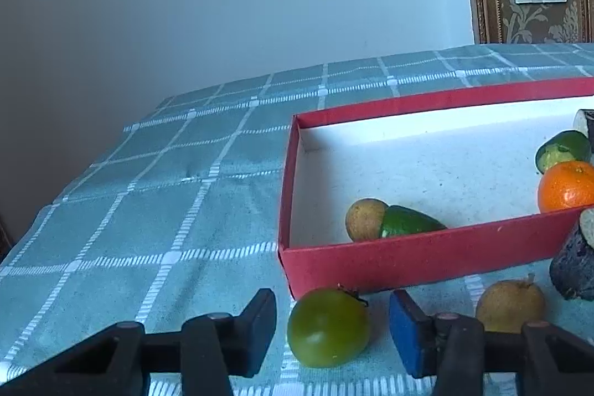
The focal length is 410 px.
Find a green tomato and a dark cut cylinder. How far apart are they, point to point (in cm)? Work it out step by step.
Green tomato: pixel (327, 327), depth ≈ 15.4 cm
Dark cut cylinder: pixel (593, 255), depth ≈ 15.3 cm
Difference in the image plane ≈ 11.8 cm
Depth difference = 15.4 - 15.3 = 0.1 cm
Total distance = √(difference in the image plane² + depth difference²) = √(11.8² + 0.1²) = 11.8 cm
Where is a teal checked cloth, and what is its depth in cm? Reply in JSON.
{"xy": [124, 224], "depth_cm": 30.3}
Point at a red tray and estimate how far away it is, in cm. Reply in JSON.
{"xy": [456, 248], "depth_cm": 18.2}
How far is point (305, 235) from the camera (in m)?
0.243
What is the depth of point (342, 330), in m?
0.155
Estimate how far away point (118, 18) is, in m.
0.710
